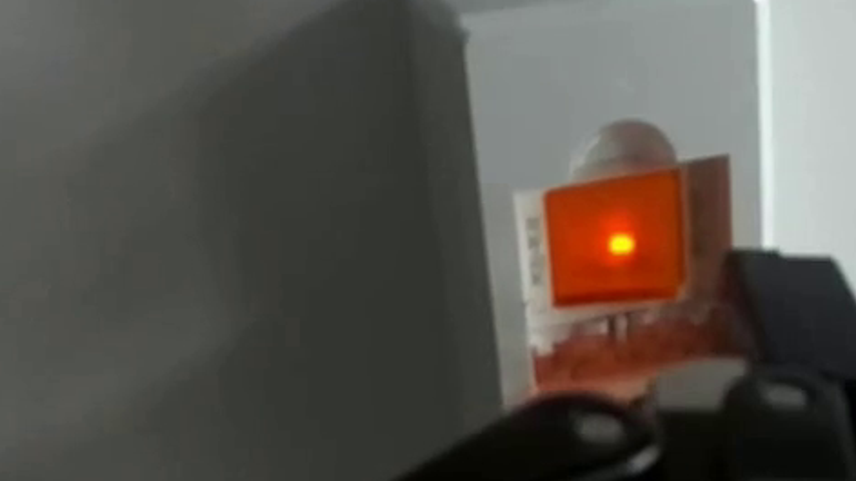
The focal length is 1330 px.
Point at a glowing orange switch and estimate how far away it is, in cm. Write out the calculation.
Pixel: (617, 216)
Edges: (547, 243), (683, 233)
Apparent size = √((683 − 547)² + (243 − 233)²) = 136 px
Physical size ≈ 2.2 cm
Distance from the camera = focal length × physical size / apparent size = 1330 × 2.2 / 136 = 21.5 cm
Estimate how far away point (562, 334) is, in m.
0.209
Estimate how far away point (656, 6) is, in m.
0.189
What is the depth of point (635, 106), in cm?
19.3
